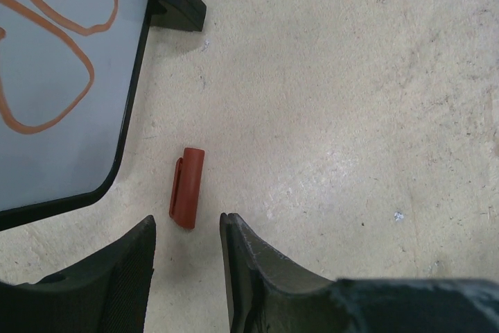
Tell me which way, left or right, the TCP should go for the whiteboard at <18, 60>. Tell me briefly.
The side of the gripper that the whiteboard at <18, 60> is on is the left.

